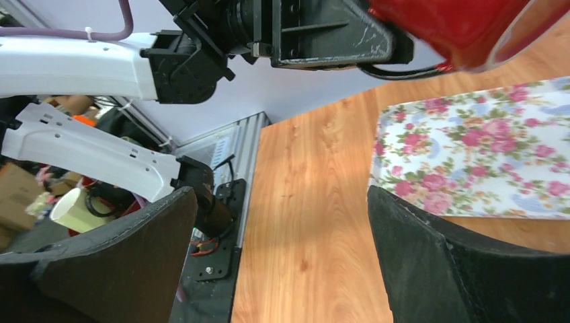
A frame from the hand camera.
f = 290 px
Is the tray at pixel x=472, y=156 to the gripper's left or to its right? right
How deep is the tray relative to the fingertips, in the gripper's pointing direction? ~172 millimeters
